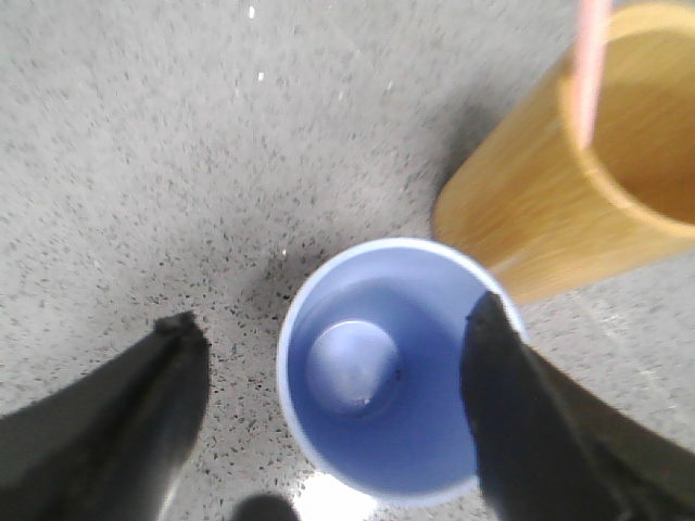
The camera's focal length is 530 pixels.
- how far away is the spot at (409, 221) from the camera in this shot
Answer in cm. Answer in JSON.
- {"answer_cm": 28.3}
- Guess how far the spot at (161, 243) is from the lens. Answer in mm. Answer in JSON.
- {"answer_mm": 264}
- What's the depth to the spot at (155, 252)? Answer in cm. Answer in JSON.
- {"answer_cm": 26.3}
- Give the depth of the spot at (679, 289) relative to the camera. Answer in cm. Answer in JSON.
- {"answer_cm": 29.6}
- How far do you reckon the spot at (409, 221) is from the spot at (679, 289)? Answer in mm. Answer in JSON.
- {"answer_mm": 155}
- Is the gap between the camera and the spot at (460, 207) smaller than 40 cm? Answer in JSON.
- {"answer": true}
